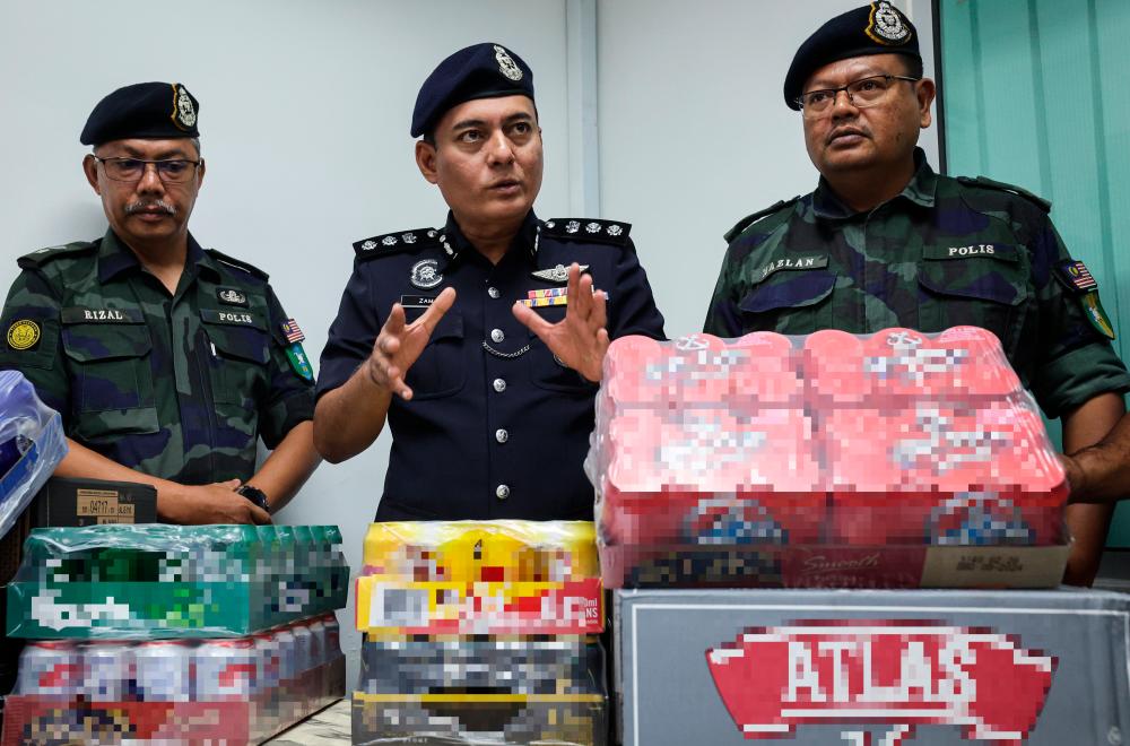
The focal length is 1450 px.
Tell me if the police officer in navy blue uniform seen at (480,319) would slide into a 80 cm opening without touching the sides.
Yes
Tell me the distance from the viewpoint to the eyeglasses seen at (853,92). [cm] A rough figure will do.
About 190 cm
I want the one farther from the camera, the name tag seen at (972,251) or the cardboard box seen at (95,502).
The name tag
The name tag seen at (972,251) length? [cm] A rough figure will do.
About 12 cm
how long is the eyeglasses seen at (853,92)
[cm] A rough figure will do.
About 16 cm
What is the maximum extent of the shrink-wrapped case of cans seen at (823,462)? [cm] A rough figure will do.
About 38 cm
